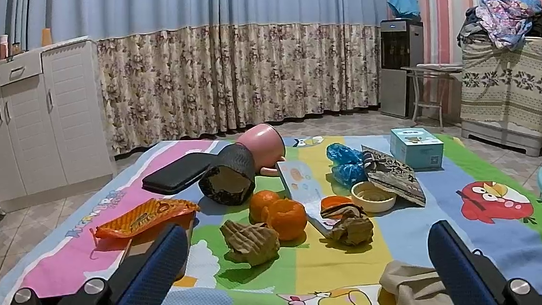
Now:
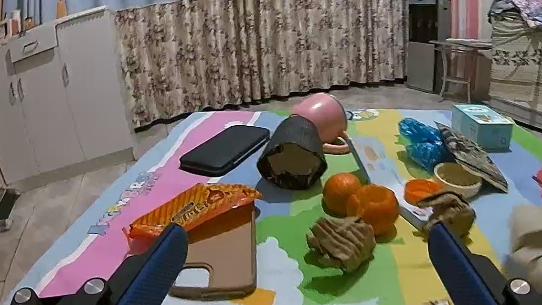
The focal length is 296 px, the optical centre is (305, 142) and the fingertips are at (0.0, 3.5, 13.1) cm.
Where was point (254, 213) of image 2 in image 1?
[192, 222]
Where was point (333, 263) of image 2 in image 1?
[239, 257]
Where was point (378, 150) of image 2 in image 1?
[304, 172]
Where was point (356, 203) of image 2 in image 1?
[266, 213]
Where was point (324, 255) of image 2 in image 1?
[231, 250]
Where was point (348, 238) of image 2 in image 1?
[249, 237]
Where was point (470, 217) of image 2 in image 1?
[366, 226]
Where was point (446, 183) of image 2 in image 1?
[360, 199]
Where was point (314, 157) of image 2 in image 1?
[244, 178]
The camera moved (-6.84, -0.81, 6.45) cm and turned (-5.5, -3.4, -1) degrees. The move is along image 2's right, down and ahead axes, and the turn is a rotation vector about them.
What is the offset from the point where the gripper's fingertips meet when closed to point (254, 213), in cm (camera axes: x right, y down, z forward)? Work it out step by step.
Match in image 1: (192, 222)
Lens distortion: too large to triangulate
Depth by eye ≈ 28.3 cm
Right of the camera ≈ -5.1 cm
Down from the camera ≈ 7.0 cm
Offset = (right, down, depth) - fingertips = (-5.1, 7.0, 28.3) - (0.0, 3.5, 13.1) = (-5.1, 3.5, 15.2) cm
Would closing now pinch that exact spot? no
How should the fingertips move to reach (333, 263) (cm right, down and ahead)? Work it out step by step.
Match in image 1: (239, 257)
Lens distortion: too large to triangulate
Depth by eye ≈ 20.0 cm
Right of the camera ≈ 2.0 cm
Down from the camera ≈ 8.7 cm
Offset = (right, down, depth) - fingertips = (2.0, 8.7, 20.0) - (0.0, 3.5, 13.1) = (2.0, 5.2, 6.9) cm
Would closing now pinch that exact spot? no
